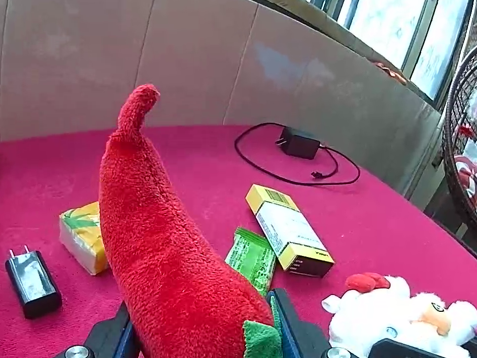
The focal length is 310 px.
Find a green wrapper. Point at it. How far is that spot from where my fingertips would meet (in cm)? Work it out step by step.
Where the fingertips would meet: at (205, 304), depth ≈ 13.1 cm
Green wrapper: at (252, 258), depth ≈ 27.7 cm
Ahead = object depth − fingertip depth = 27.7 − 13.1 = 14.6 cm
Right of the fingertips ≈ 4.2 cm
Down from the fingertips ≈ -0.3 cm
Total distance = √(ahead² + right² + down²) = √(14.6² + 4.2² + (-0.3)²) = 15.2 cm
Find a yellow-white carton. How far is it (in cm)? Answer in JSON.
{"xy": [291, 230], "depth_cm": 29.6}
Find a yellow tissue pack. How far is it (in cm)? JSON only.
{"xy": [82, 235], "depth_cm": 22.1}
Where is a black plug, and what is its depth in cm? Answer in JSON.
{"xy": [33, 283], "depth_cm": 18.4}
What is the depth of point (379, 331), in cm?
14.3
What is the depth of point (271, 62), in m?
0.550
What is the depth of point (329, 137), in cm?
86.4
